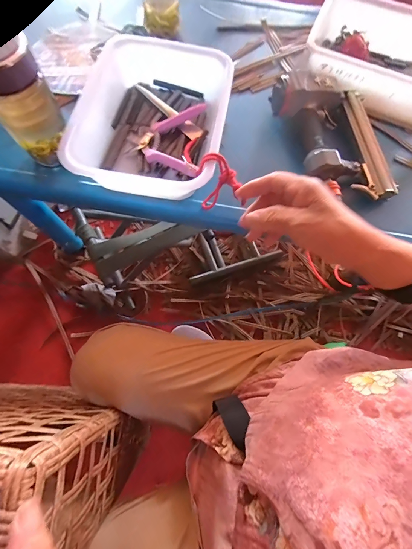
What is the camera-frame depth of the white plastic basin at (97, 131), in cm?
42.4
